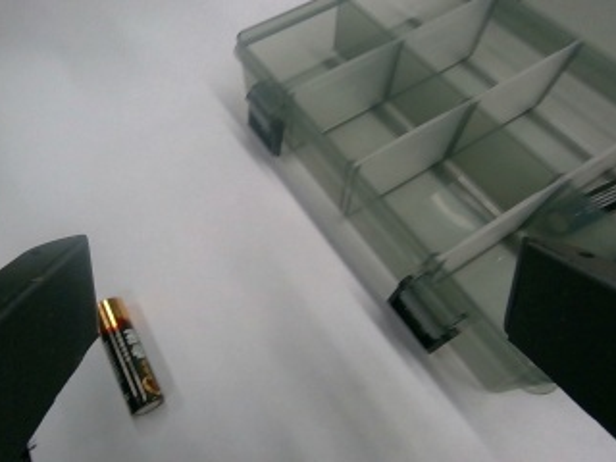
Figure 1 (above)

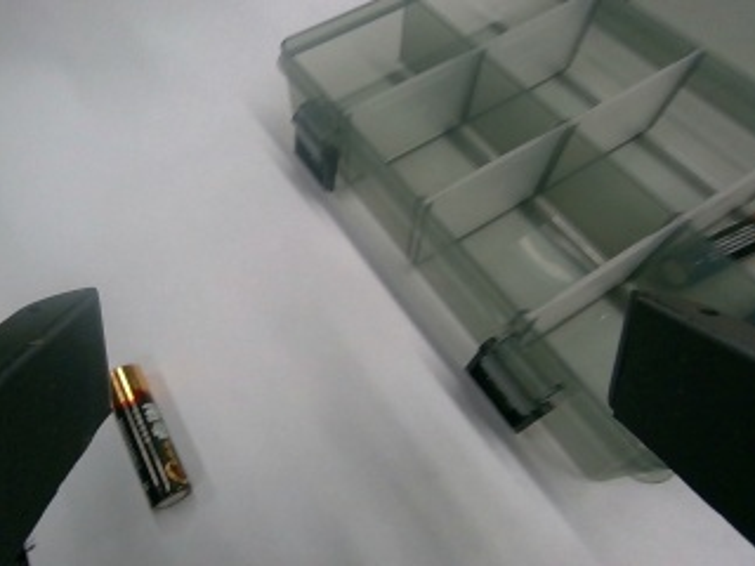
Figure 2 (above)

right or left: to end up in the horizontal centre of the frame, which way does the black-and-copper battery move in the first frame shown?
Right.
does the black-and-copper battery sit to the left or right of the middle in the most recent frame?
Left.
